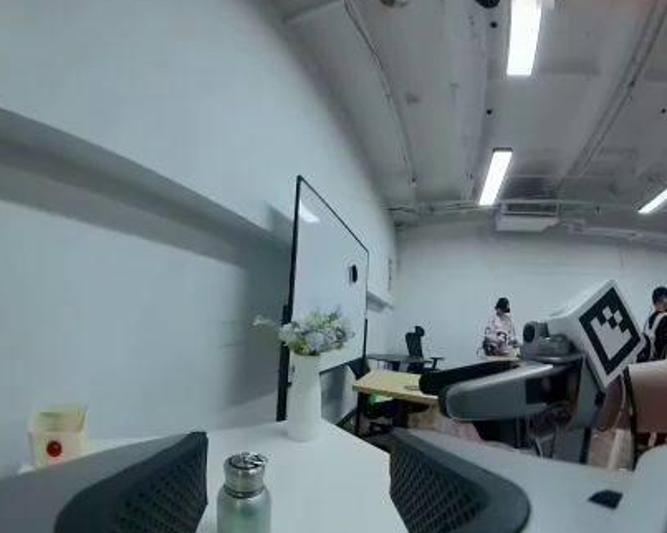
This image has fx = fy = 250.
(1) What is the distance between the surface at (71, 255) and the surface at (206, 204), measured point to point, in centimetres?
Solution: 48.3 cm
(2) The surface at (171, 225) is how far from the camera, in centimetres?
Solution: 82.4 cm
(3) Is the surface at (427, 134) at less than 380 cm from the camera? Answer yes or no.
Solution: yes
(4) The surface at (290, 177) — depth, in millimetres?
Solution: 1389 mm
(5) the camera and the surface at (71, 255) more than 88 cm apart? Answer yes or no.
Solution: no
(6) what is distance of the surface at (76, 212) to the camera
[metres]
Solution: 0.504 m
